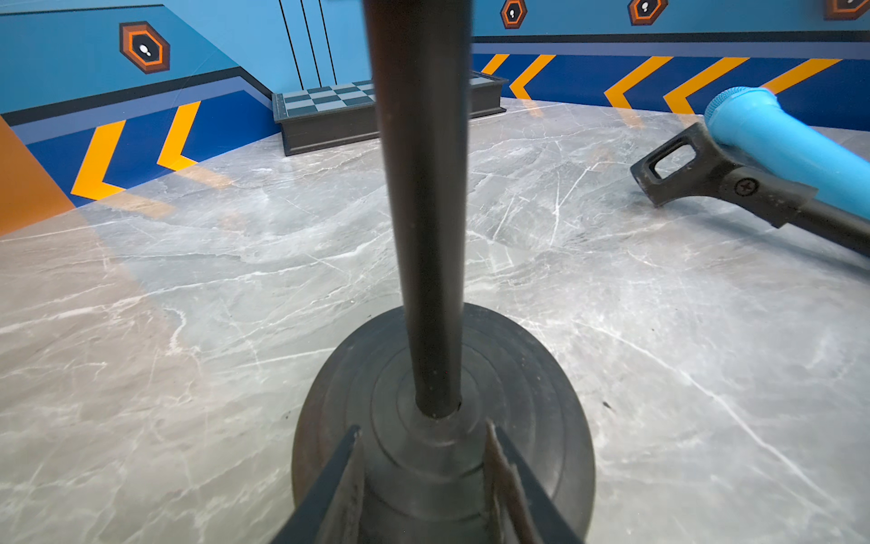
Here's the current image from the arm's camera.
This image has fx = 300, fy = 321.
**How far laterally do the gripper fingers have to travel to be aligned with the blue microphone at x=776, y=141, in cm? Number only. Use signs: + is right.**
29.1

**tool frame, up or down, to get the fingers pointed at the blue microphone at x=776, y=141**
up

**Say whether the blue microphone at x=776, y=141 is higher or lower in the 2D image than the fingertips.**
higher

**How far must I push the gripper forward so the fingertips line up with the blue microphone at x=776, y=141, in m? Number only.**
0.207

